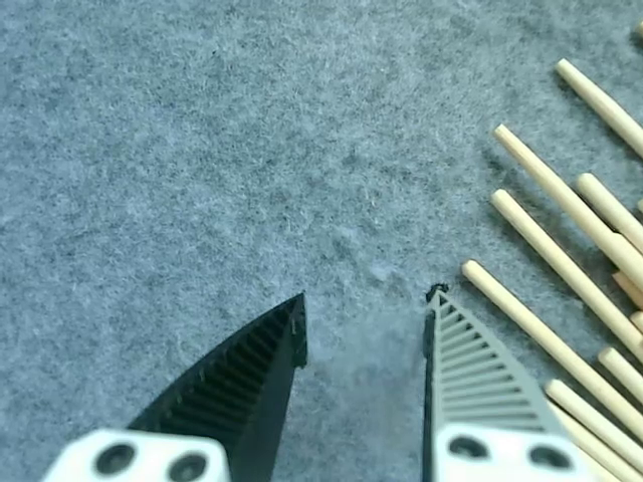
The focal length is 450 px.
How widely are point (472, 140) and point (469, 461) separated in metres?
0.11

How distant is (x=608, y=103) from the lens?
142mm

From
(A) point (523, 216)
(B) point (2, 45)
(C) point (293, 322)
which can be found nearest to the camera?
(C) point (293, 322)

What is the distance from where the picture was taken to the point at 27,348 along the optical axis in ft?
0.53

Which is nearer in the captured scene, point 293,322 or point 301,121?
point 293,322

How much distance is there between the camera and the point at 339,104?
0.509 feet

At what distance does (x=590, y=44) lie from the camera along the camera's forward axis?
14.9cm

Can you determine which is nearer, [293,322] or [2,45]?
[293,322]

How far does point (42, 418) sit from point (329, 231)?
0.12 metres

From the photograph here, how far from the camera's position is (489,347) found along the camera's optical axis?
10.2 centimetres

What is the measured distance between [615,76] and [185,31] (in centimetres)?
14.6

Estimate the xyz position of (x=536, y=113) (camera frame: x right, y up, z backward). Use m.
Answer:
(0.071, 0.041, -0.149)

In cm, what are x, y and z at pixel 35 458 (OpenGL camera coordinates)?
(-10.0, -7.6, -15.8)

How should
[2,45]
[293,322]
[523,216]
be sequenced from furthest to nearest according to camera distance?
[2,45]
[523,216]
[293,322]

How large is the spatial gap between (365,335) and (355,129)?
69 mm

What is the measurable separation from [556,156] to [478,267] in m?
0.04

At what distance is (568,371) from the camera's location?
144mm

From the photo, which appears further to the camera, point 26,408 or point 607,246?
point 26,408

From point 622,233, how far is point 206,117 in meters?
0.14

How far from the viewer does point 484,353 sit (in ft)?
0.33

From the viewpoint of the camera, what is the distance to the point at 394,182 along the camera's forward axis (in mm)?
151

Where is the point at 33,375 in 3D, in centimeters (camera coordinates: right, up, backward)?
(-10.1, -4.7, -16.0)

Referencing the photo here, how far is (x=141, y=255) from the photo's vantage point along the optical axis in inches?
6.21
